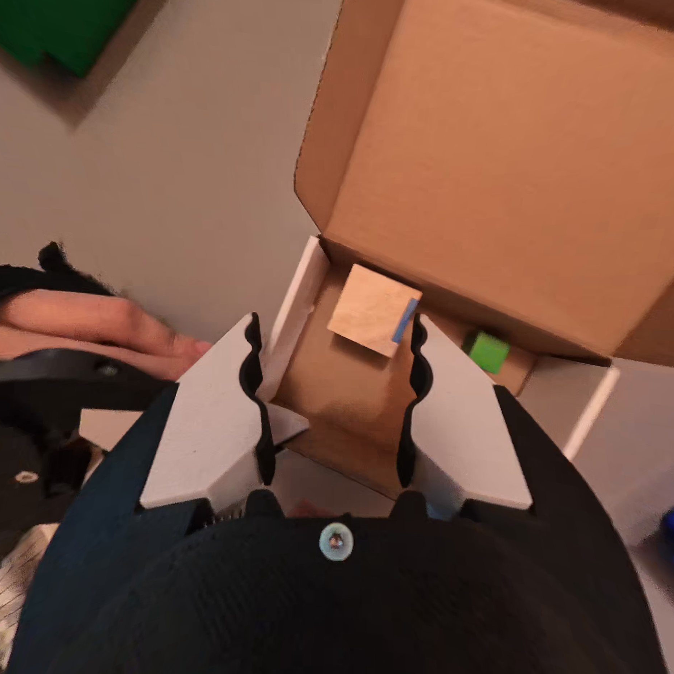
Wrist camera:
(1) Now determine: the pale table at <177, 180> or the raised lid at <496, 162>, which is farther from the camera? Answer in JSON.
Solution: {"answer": "pale table"}
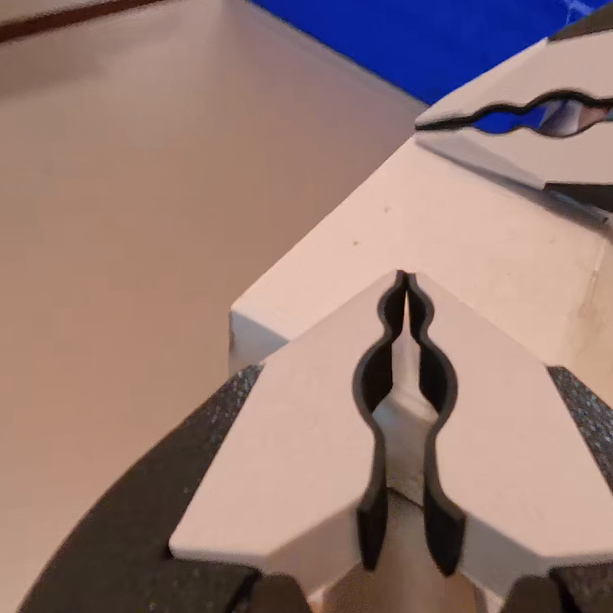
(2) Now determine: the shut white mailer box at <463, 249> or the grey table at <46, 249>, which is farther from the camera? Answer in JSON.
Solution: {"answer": "grey table"}
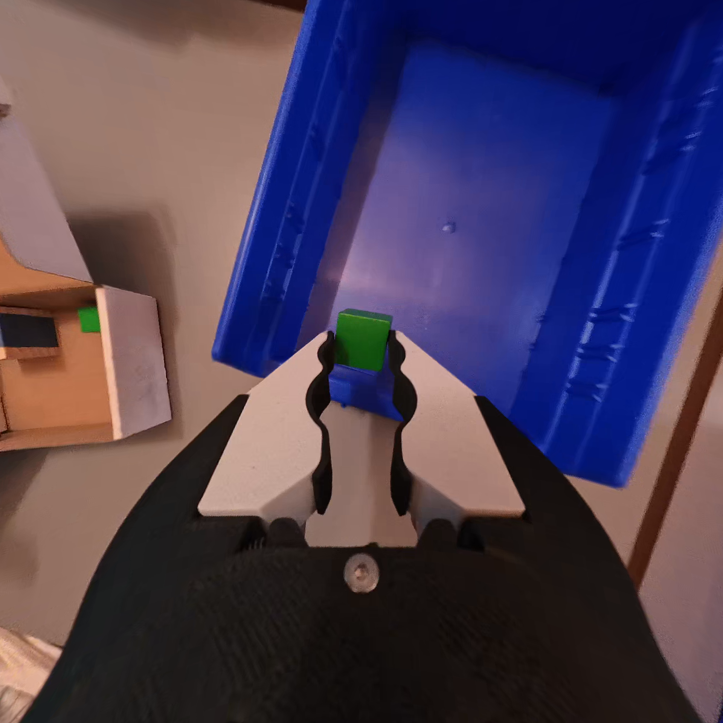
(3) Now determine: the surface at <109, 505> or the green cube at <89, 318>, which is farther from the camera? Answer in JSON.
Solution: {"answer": "surface at <109, 505>"}
